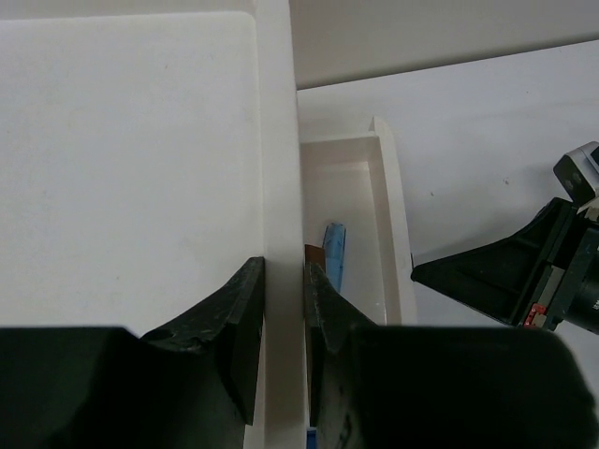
Which sits in front relative to the camera, the spot at pixel (98, 55) or the spot at pixel (339, 15)? Tell me briefly. Closer: the spot at pixel (98, 55)
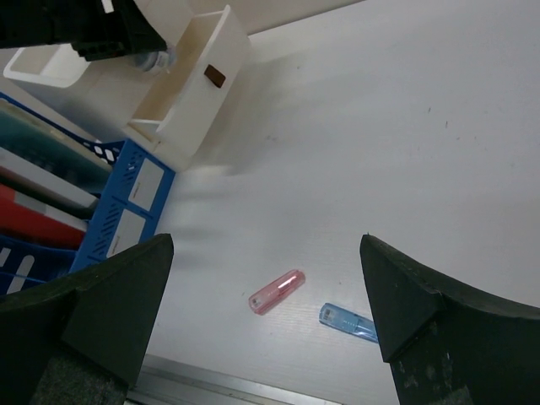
Which sits in front relative to the camera, the spot at pixel (286, 362) or the spot at pixel (477, 358)? Tell me briefly. Closer: the spot at pixel (477, 358)
